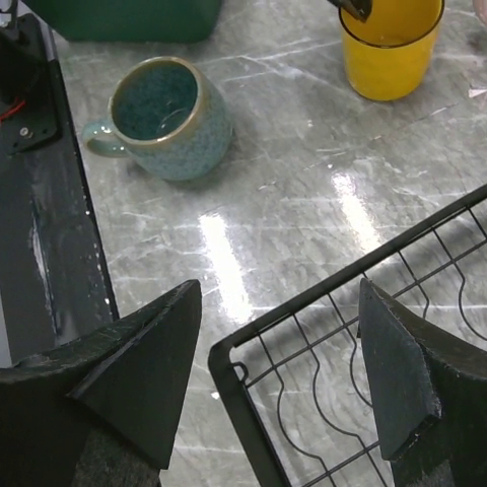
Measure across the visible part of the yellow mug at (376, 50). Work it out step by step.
Actual size ~ 7.7 cm
Endpoints: (344, 50), (431, 50)
Size in the image = 431 - 344 = 87 px
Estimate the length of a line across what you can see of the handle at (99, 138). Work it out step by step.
Actual size ~ 3.9 cm
Endpoints: (90, 123), (111, 158)
Size in the image = sqrt((111 - 90)**2 + (158 - 123)**2) = 41 px
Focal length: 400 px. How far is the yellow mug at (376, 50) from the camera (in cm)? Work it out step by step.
Depth = focal length * actual size / size in the image = 400 * 7.7 / 87 = 35.4 cm
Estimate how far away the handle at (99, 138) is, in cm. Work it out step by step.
Depth = focal length * actual size / size in the image = 400 * 3.9 / 41 = 38.0 cm
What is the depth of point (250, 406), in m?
0.334
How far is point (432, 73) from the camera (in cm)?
40.8
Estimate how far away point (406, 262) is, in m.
0.365
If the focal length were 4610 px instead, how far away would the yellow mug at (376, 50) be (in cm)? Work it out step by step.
Depth = focal length * actual size / size in the image = 4610 * 7.7 / 87 = 408.0 cm
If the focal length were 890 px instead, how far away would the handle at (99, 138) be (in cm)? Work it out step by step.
Depth = focal length * actual size / size in the image = 890 * 3.9 / 41 = 84.7 cm
